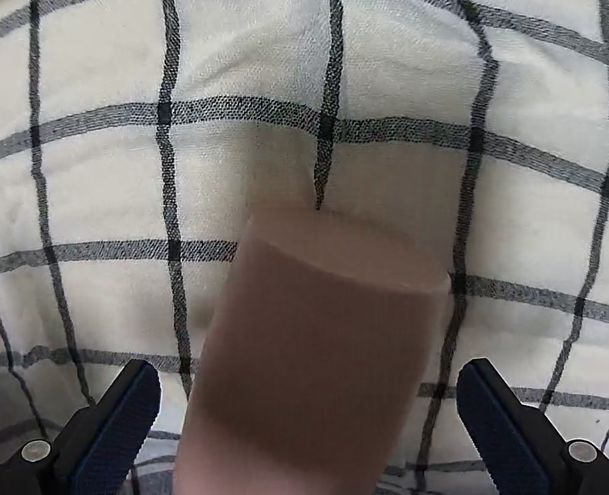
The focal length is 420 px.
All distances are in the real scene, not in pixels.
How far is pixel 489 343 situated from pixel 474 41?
0.115 meters

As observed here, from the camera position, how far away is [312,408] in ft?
0.327

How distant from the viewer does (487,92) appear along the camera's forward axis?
123 mm

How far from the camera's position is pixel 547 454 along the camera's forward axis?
0.065 meters

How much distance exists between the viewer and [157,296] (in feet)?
0.524

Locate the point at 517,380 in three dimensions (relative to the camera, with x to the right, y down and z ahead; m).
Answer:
(0.095, 0.059, 0.163)

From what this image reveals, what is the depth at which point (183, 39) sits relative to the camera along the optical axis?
0.124m

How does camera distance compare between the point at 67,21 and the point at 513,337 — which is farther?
the point at 513,337

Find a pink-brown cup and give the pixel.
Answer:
(307,382)

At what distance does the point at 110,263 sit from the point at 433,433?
16.1cm

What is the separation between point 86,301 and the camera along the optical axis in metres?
0.164

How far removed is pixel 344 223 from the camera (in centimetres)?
13.6

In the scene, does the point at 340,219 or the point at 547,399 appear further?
the point at 547,399

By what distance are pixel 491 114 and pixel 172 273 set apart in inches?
5.06

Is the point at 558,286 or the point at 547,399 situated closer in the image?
the point at 558,286

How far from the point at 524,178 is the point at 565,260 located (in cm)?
3.9

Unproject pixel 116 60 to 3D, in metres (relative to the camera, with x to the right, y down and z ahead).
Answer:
(-0.067, -0.066, 0.128)

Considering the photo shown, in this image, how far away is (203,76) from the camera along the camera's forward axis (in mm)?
128
